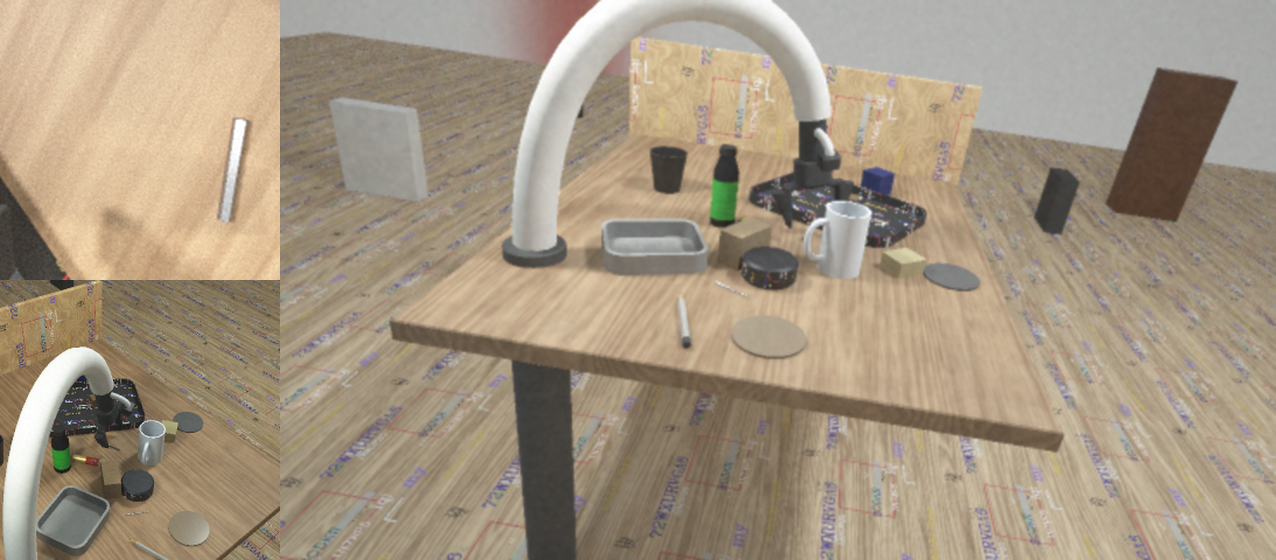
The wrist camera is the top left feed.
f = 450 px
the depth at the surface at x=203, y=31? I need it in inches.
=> 5.5 in
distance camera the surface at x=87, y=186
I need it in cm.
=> 15.7 cm
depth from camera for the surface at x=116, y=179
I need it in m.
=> 0.155 m
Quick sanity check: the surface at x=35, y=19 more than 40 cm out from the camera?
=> no
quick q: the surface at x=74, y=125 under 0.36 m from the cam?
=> yes
